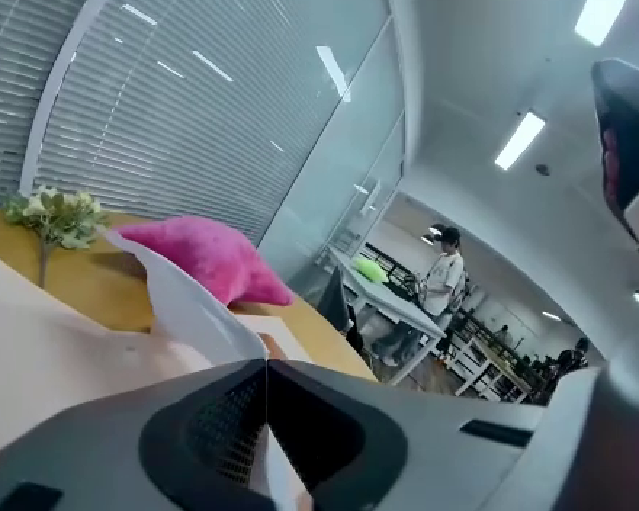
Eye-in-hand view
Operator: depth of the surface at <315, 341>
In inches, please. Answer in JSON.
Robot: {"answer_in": 23.0}
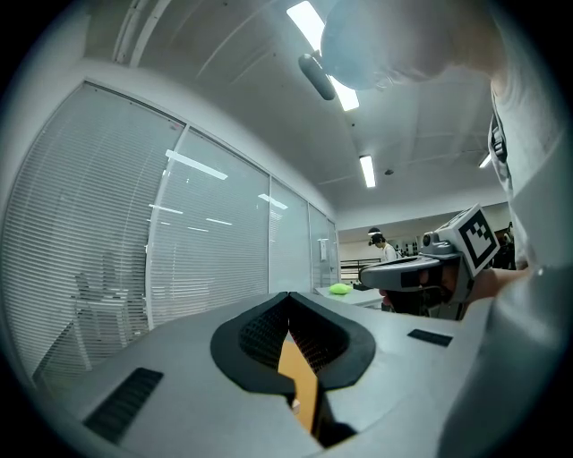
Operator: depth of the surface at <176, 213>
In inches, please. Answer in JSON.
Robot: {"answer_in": 34.5}
